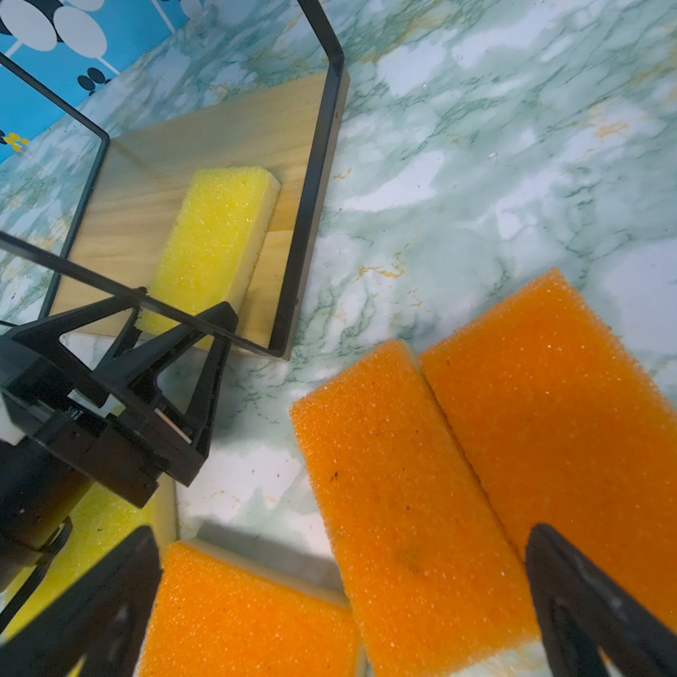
jaw tips to the orange sponges forward along the gripper's axis - 4.9 centimeters.
the orange sponges left or right of hand - Right.
